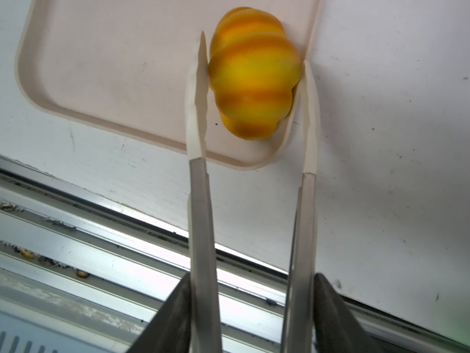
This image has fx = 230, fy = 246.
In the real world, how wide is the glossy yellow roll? 6.0 centimetres
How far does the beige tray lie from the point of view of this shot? 19.0 centimetres
